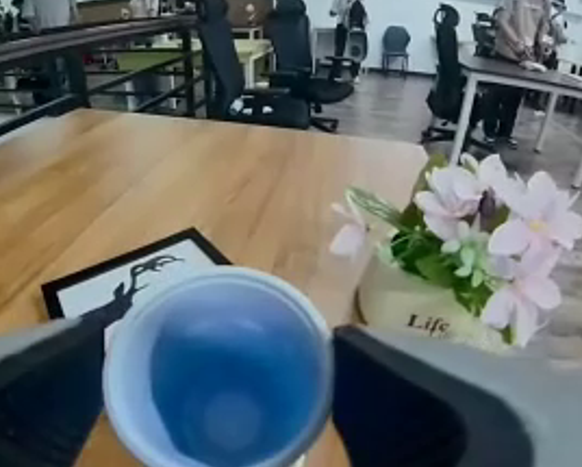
measured depth of point x=48, y=85	249.9 cm
depth separation point x=352, y=316 to point x=441, y=127	249.0 cm
point x=224, y=313 distance to camera	11.1 cm
point x=72, y=426 depth (from camera)	6.9 cm
point x=207, y=14 depth (from camera)	146.0 cm
camera-to-point x=14, y=64 distance	64.0 cm
3D dist point x=72, y=426 to point x=441, y=127	327.5 cm
point x=207, y=14 / point x=14, y=64 distance	114.4 cm
